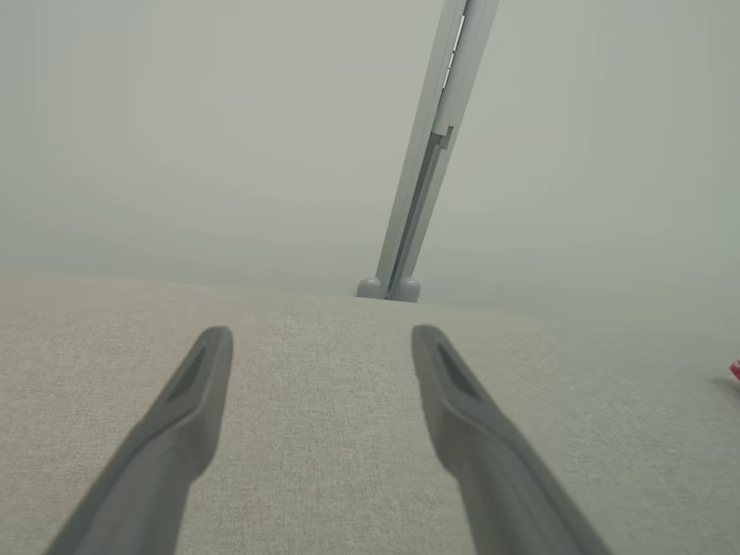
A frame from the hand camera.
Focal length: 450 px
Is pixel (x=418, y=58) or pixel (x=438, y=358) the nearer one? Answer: pixel (x=438, y=358)
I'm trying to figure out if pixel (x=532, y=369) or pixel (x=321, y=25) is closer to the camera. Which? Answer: pixel (x=532, y=369)
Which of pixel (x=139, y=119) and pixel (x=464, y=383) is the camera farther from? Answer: pixel (x=139, y=119)
